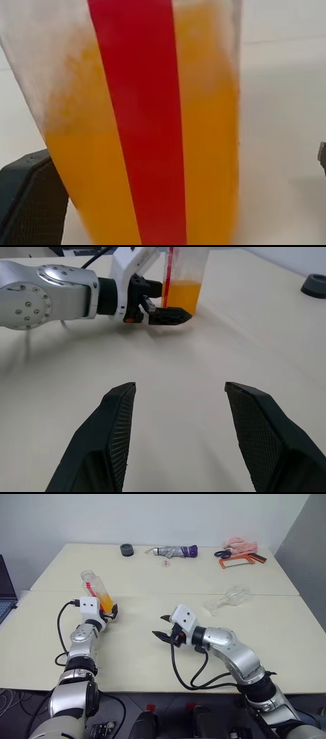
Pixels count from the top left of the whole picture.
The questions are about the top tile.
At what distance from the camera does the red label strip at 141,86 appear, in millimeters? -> approx. 63 mm
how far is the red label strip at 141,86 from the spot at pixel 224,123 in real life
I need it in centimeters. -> approx. 1.7 cm
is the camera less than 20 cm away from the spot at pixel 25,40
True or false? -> true
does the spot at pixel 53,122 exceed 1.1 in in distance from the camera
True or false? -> true
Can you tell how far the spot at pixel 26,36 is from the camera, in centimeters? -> approx. 6.2 cm
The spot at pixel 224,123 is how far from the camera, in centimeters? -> approx. 6.8 cm
